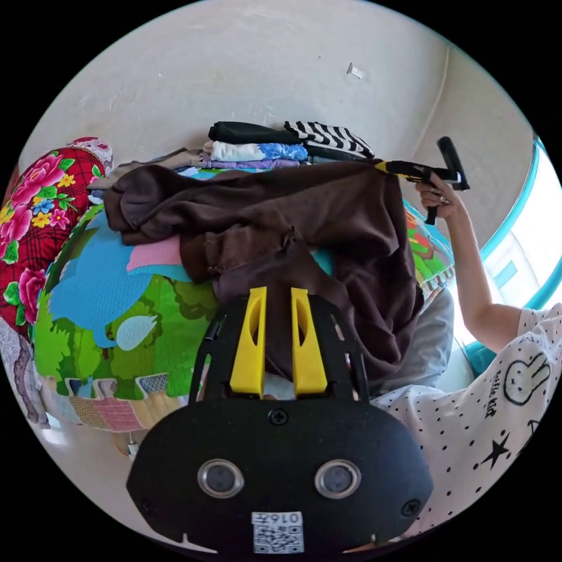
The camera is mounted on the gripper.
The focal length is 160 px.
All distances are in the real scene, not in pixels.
Prompt: What's the distance between pixel 194,300 and pixel 141,317?
Response: 8.5 cm

Prompt: If you stretched a string from pixel 177,274 straight to pixel 243,348, how long would it be?
Response: 22.5 cm

Prompt: Determine whether pixel 194,300 or pixel 250,370 is closer to the camera.
Response: pixel 250,370

Prompt: I need to know which of pixel 243,348 and pixel 141,317 is farther from the camera.
Response: pixel 141,317

Prompt: What's the depth to pixel 162,230?
Response: 24.8 cm

